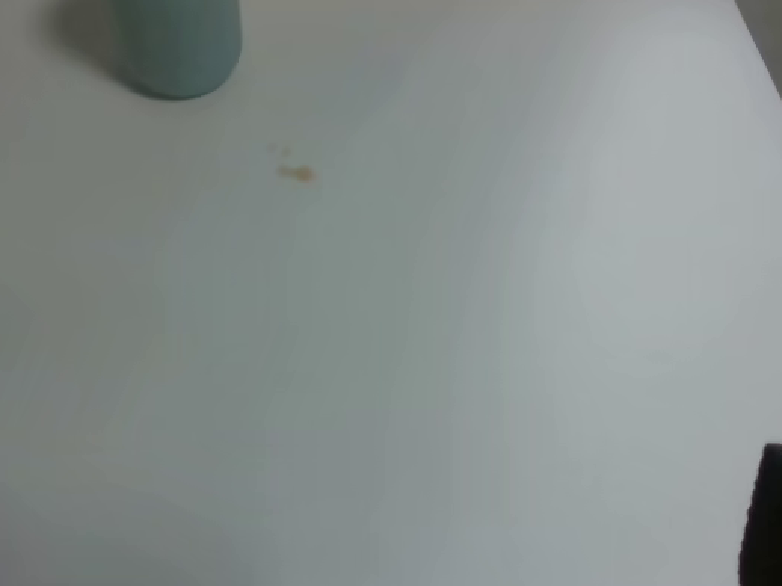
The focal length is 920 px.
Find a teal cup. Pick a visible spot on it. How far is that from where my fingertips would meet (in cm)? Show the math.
Where the fingertips would meet: pixel (368, 539), depth ≈ 12.0 cm
Teal cup: pixel (169, 15), depth ≈ 43.6 cm
Forward = object depth - fingertip depth = 43.6 - 12.0 = 31.6 cm
Right of the fingertips ≈ -8.7 cm
Down from the fingertips ≈ -16.9 cm
Straight-line distance = √(forward² + right² + down²) = √(31.6² + (-8.7)² + (-16.9)²) = 36.9 cm
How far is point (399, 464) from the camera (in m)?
0.37
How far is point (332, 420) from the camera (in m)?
0.38
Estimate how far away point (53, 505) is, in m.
0.36
